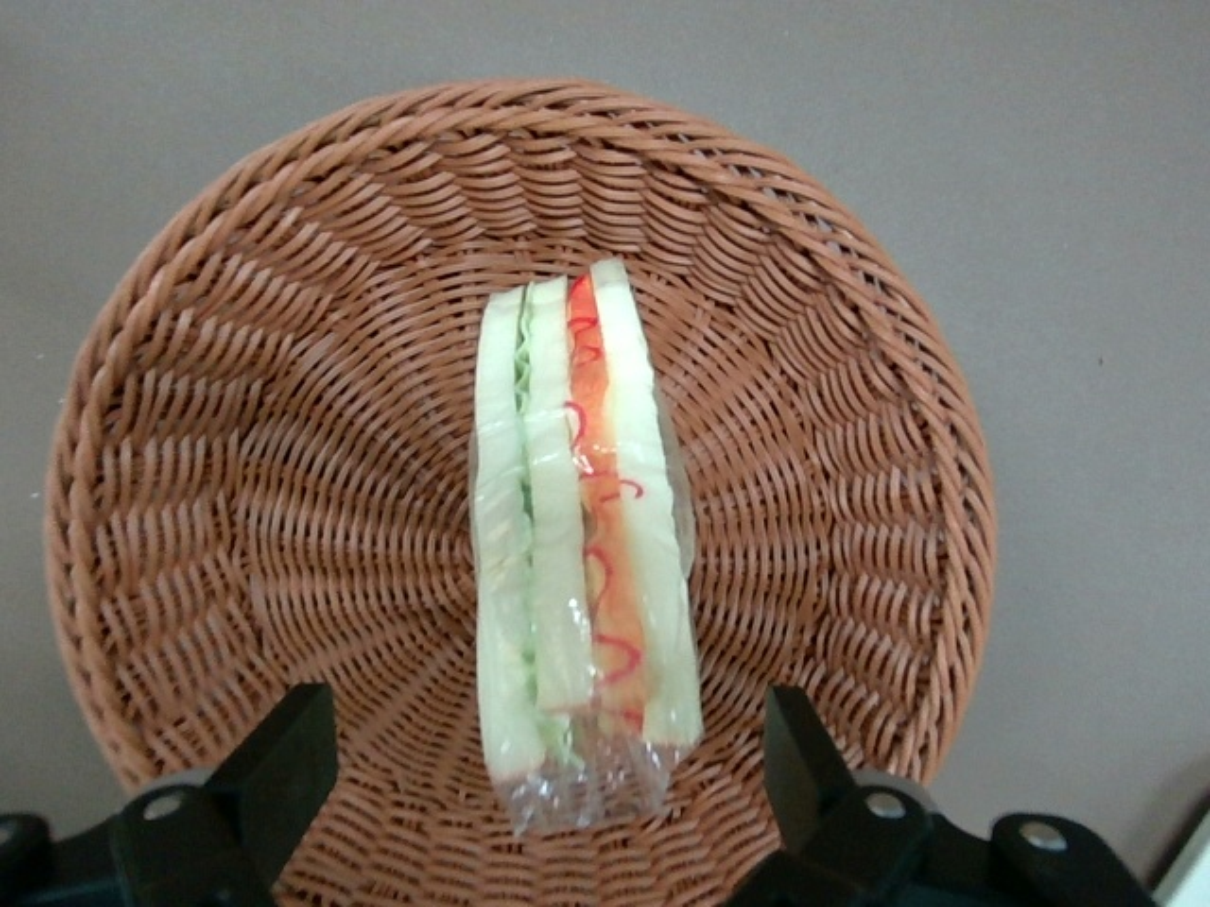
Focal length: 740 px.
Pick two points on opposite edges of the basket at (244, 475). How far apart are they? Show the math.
True span ≈ 28.7 cm
Edge pixels: (48, 494), (991, 494)
Span in the image = 991 − 48 = 943 px
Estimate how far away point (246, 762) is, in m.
0.118
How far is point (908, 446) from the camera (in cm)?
22.7
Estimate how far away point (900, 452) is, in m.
0.230
